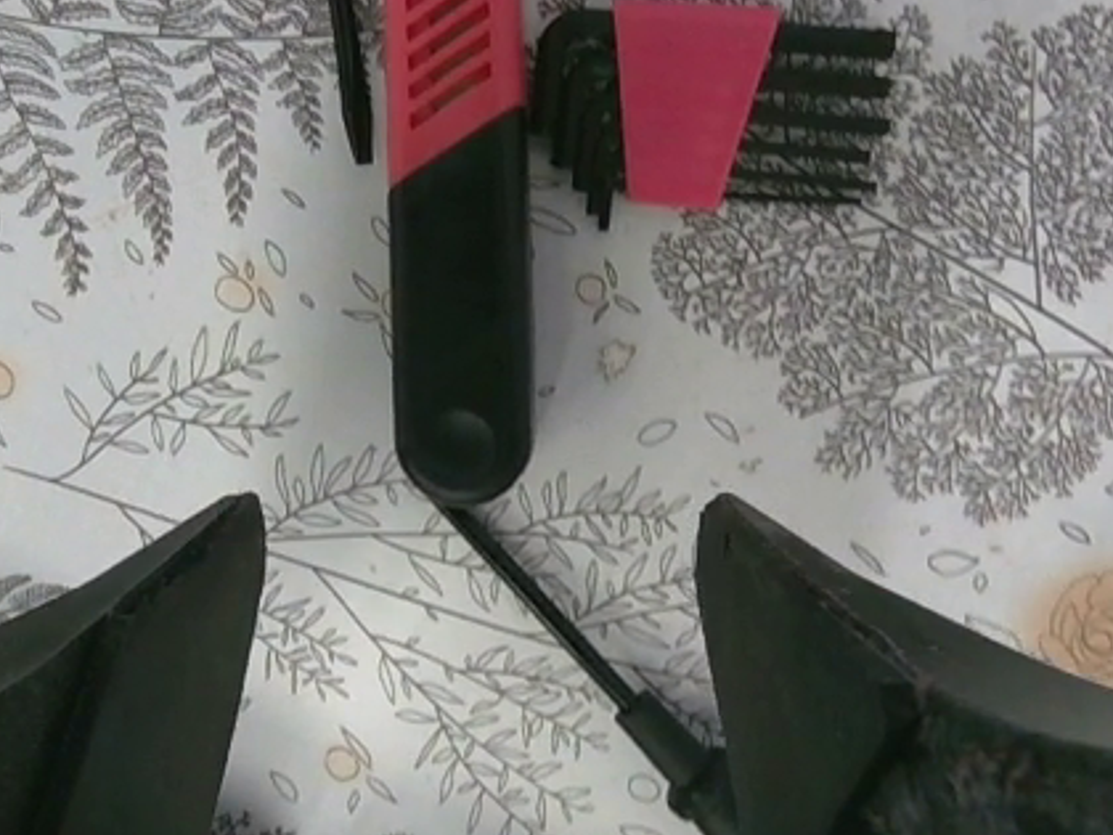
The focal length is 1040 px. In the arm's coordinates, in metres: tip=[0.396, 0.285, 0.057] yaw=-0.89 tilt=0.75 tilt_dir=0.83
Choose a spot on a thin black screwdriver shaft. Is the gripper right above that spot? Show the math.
Thin black screwdriver shaft: pixel (345, 30)
Where the gripper would land: (505, 469)
Gap right in the picture ~ -0.030 m
Gap up in the picture ~ 0.078 m
Picture right, in the arm's axes = (cos(yaw), sin(yaw)) = (cos(-0.89), sin(-0.89)) = (0.629, -0.777)
Picture up, in the arm's axes = (-sin(yaw), cos(yaw)) = (0.777, 0.629)
Move = gap right * picture right + gap up * picture up = -0.030 * (0.629, -0.777) + 0.078 * (0.777, 0.629) = (0.042, 0.072) m
New position = tip + move = (0.396, 0.285) + (0.042, 0.072) = (0.438, 0.357) m
Distance to move = sqrt(0.042**2 + 0.072**2) = 0.083 m
Lined up (within 0.02 m)? 0.083 >= 0.02, so no
